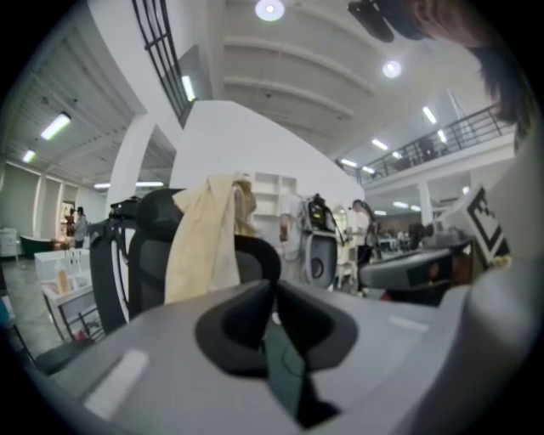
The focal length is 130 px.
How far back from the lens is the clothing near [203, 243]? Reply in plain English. Maybe 0.18 metres.
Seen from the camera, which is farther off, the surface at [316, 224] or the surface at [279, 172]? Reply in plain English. The farther one is the surface at [279, 172].
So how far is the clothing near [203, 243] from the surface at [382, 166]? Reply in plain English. Around 6.49 metres.
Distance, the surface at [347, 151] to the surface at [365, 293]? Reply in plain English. They're about 6.15 metres apart.
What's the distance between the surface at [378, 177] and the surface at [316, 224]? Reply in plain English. The distance is about 5.40 metres.
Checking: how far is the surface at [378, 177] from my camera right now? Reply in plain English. I'd estimate 4.28 metres.
